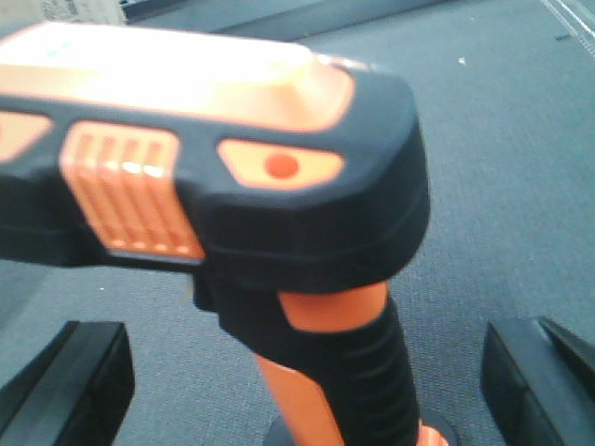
Question: which is nearer, the point at (x=452, y=162) or the point at (x=69, y=120)
Reply in plain English.
Answer: Going with the point at (x=69, y=120).

Question: which is nearer, the point at (x=106, y=432) or the point at (x=241, y=332)
Reply in plain English.
Answer: Going with the point at (x=106, y=432).

Question: which is nearer, the point at (x=418, y=257) or the point at (x=6, y=111)
Reply in plain English.
Answer: Going with the point at (x=6, y=111).

